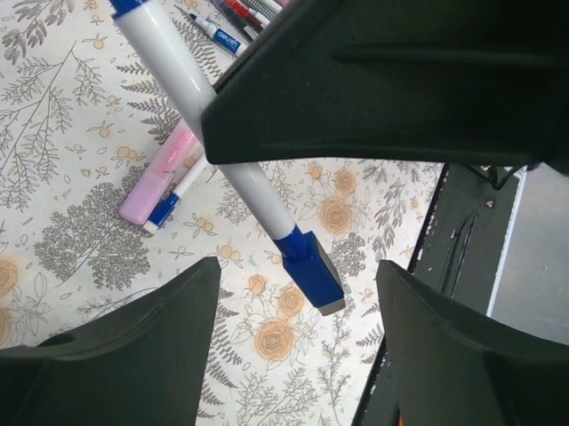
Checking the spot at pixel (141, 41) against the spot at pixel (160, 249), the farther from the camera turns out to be the spot at pixel (160, 249).
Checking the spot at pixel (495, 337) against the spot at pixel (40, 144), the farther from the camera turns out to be the spot at pixel (40, 144).
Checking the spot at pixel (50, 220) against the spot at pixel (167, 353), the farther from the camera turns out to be the spot at pixel (50, 220).
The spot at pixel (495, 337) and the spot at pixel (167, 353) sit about 7.2 cm from each other.
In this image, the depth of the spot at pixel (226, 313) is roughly 36.4 cm.
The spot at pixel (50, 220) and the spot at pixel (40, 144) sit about 6.8 cm from each other.
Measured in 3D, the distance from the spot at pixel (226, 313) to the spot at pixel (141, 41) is 31.6 cm.
